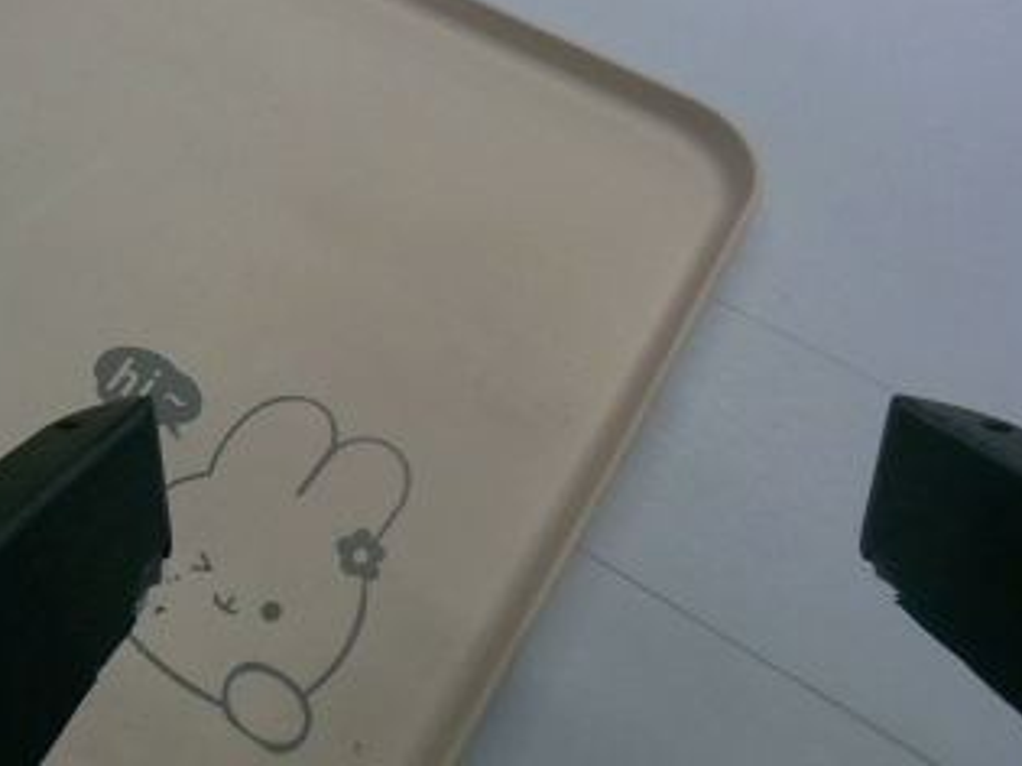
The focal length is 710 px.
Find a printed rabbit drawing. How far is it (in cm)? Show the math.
Location: (293, 504)
Edge pixels: (195, 694), (336, 423)
Apparent size = √((336 - 195)² + (694 - 423)²) = 305 px
Physical size ≈ 7.1 cm
Distance from the camera = focal length · physical size / apparent size = 710 · 7.1 / 305 = 16.5 cm
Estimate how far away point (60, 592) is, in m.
0.068
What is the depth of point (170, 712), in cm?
15.2
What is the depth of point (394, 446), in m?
0.186
